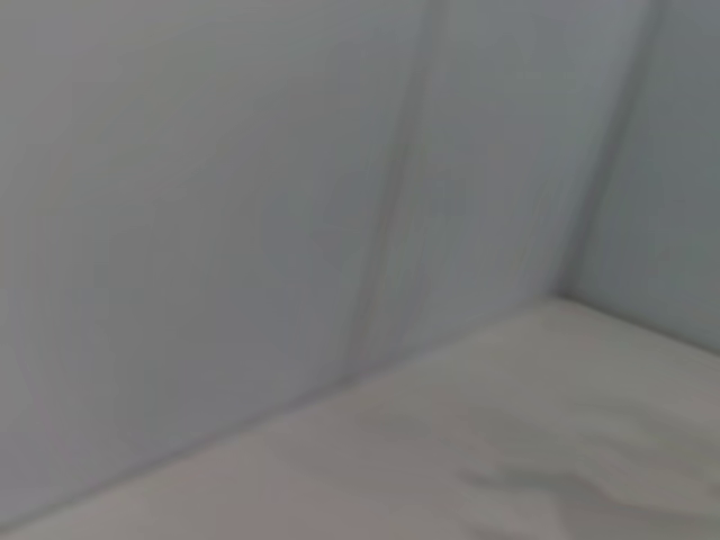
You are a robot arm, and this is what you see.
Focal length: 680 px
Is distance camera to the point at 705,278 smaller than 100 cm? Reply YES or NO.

YES

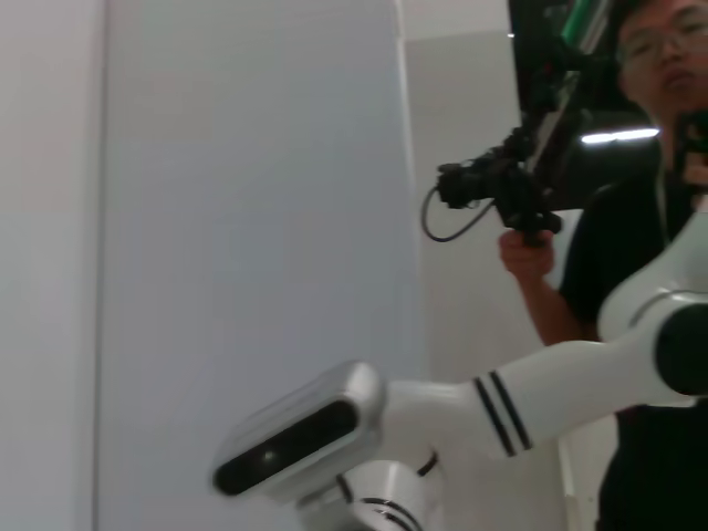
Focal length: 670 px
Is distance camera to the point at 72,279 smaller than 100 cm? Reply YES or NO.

YES

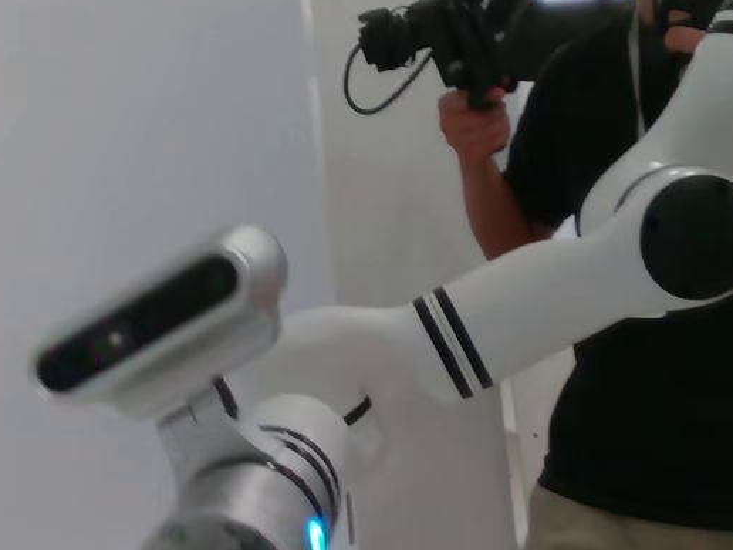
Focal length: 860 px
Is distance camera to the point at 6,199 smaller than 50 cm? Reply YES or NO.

NO

